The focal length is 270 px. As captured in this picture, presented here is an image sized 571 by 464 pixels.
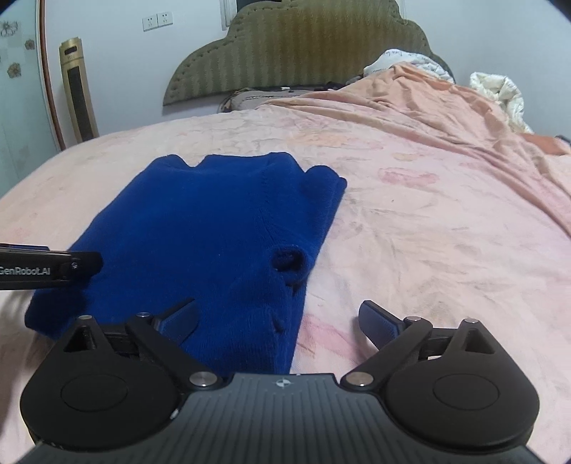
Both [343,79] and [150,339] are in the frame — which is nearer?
[150,339]

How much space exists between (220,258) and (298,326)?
2.67 inches

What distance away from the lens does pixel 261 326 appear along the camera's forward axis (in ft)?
0.36

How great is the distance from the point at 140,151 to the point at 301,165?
0.35 m

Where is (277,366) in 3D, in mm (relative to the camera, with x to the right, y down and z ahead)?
(-3, 57, 108)

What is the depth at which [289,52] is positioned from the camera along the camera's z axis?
1.25 m

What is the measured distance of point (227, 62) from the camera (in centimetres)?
119.6

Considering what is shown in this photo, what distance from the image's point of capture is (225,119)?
1.940 feet

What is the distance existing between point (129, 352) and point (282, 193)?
0.17m

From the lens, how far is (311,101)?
602 millimetres

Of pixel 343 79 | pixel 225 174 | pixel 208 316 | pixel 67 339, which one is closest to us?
pixel 67 339

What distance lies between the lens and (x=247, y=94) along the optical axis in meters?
1.14

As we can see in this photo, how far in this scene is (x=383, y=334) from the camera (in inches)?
4.13

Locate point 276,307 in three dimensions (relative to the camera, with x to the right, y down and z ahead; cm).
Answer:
(-0.4, 3.6, 13.7)

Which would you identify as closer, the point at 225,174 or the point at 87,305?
the point at 87,305

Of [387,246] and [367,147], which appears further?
[367,147]

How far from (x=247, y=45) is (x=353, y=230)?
1.44 meters

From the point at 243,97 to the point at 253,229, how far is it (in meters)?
1.18

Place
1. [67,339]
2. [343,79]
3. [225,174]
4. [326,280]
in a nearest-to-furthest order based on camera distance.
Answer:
[67,339], [326,280], [225,174], [343,79]

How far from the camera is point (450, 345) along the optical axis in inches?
2.63

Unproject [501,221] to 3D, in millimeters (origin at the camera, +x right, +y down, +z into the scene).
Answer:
(238, -20, 214)

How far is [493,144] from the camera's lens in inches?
15.34

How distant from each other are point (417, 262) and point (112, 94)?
167.3cm
